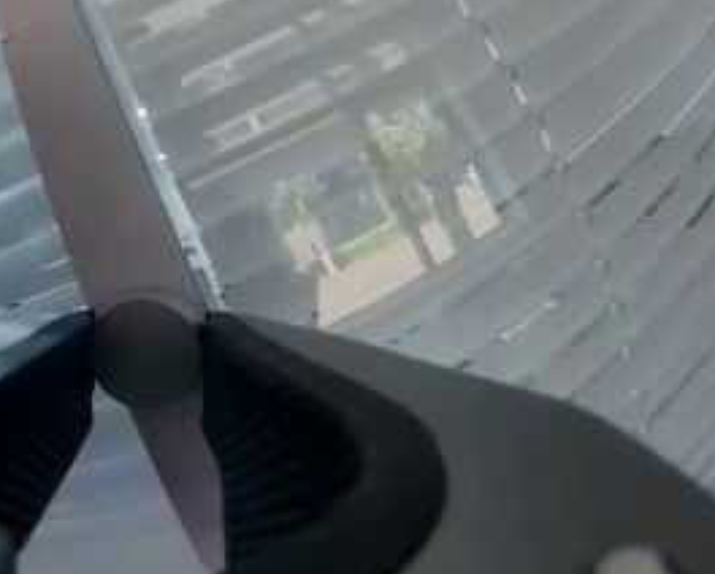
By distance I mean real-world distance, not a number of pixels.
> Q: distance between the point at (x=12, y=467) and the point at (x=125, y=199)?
7.1 cm
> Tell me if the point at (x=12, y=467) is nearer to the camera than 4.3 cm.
nope
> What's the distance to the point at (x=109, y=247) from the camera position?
9.6 cm
